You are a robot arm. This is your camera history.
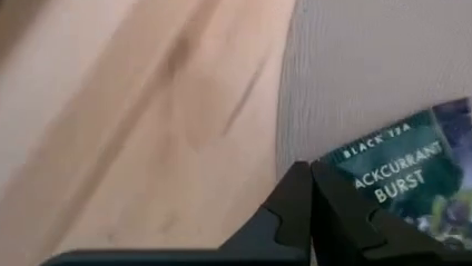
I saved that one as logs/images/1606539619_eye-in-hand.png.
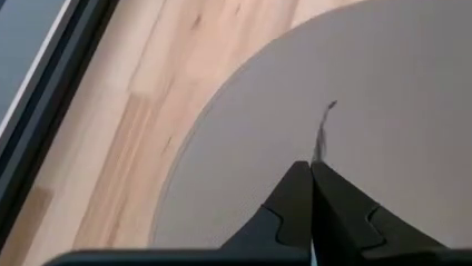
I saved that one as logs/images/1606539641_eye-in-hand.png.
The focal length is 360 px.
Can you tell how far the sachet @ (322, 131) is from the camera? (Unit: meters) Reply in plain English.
Somewhere near 0.224 m.

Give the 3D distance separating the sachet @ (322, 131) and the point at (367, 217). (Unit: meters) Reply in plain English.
~0.160 m

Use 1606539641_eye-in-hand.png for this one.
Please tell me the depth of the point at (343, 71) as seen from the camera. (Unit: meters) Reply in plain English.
It's about 0.232 m away.

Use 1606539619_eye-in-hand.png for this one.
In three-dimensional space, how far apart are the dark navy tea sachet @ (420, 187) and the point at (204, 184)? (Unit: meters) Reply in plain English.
It's about 0.067 m.

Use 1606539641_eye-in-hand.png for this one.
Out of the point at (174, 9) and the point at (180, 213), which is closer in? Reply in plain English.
Going with the point at (180, 213).

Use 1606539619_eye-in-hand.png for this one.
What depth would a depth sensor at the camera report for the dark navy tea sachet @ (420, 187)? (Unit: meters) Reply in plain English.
The depth is 0.105 m.

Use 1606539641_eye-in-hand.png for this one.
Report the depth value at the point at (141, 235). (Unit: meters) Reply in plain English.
I'd estimate 0.225 m.

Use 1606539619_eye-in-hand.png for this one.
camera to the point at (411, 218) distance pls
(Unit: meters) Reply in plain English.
0.105 m or so.

